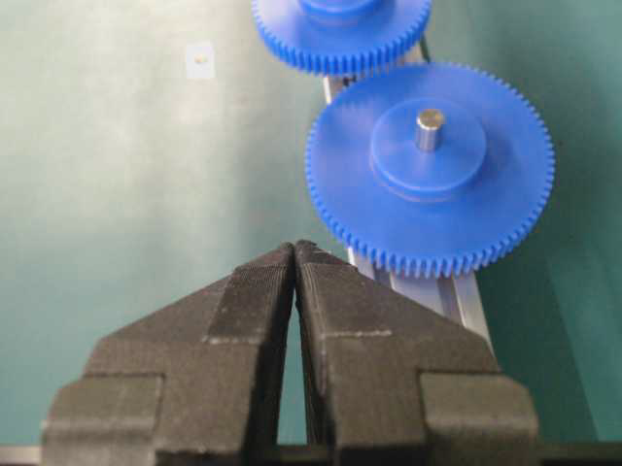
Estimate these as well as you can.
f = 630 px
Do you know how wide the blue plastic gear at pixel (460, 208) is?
11.9 cm
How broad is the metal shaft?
1.1 cm
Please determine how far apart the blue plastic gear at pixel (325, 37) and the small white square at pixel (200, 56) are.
12.5 cm
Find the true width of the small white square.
1.9 cm
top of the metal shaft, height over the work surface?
8.0 cm
